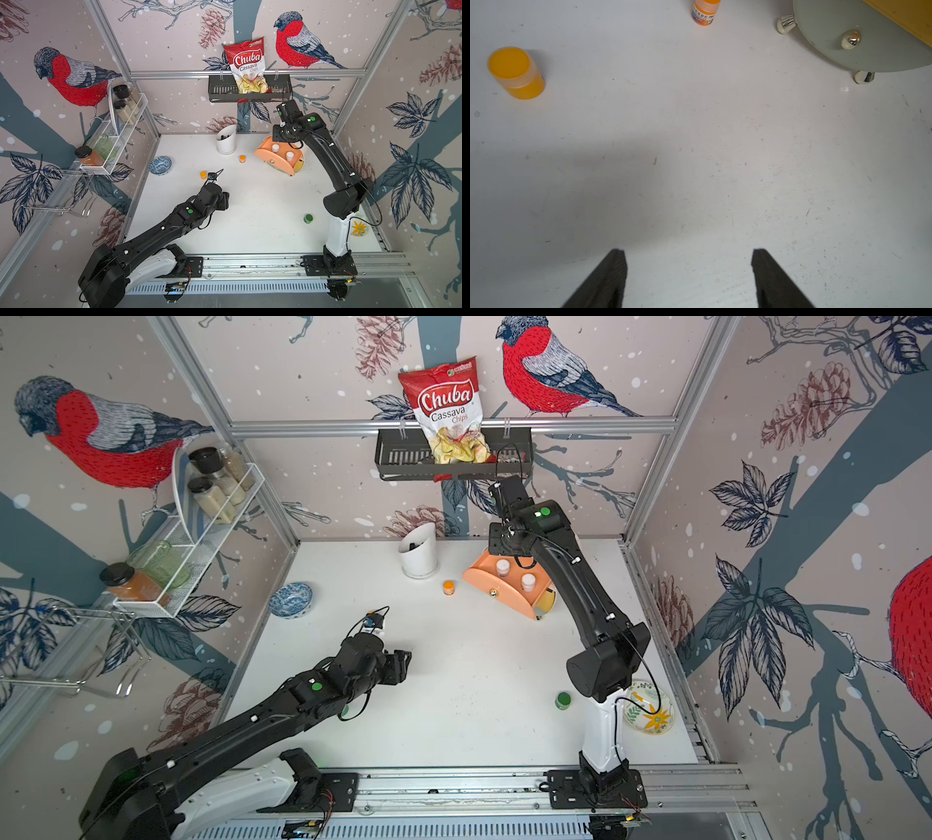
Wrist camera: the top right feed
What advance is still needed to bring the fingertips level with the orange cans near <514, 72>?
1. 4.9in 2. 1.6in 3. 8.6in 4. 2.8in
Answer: 1.
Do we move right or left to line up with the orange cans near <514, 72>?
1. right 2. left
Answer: 2.
